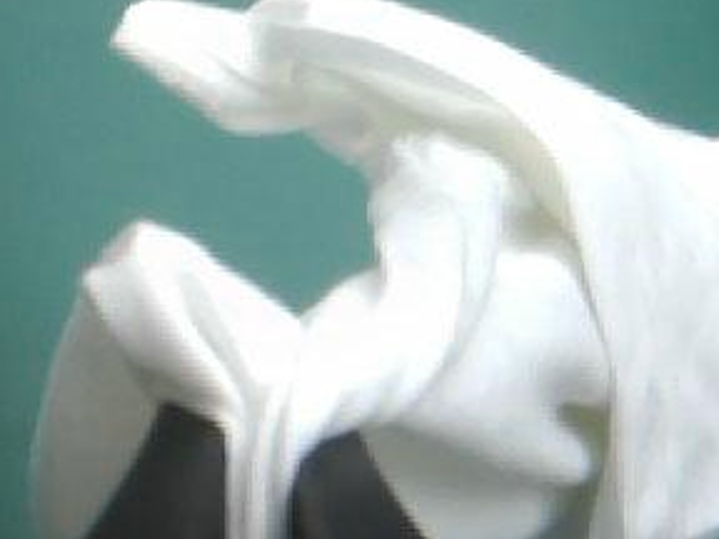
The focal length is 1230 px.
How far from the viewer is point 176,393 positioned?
0.379 ft

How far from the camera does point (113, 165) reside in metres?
0.575

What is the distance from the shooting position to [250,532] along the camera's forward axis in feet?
0.353

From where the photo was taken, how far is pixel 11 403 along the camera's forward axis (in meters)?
0.519

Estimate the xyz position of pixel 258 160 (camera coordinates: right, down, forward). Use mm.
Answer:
(-48, -52, 588)

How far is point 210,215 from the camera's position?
0.571 meters

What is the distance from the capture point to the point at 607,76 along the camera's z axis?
631mm

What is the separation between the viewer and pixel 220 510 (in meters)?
0.099

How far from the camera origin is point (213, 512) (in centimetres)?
9.6

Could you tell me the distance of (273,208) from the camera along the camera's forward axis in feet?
1.898

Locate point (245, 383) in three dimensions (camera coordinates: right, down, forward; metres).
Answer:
(-0.010, 0.010, 0.113)
